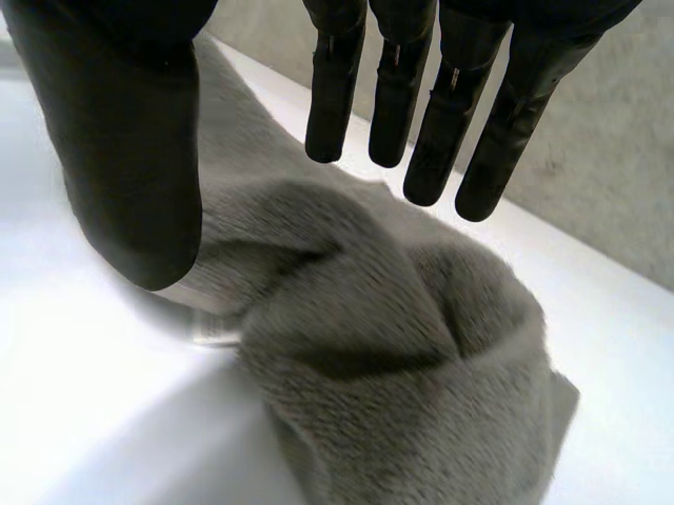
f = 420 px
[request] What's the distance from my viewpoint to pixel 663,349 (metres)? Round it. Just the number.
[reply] 0.40
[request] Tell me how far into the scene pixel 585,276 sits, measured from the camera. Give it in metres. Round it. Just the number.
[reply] 0.50
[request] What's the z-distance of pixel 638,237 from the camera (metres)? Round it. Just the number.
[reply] 0.58
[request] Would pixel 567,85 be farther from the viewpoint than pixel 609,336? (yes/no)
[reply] yes
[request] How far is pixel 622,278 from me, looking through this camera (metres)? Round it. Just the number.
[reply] 0.55
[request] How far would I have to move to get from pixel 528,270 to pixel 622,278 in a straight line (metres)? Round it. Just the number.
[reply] 0.20
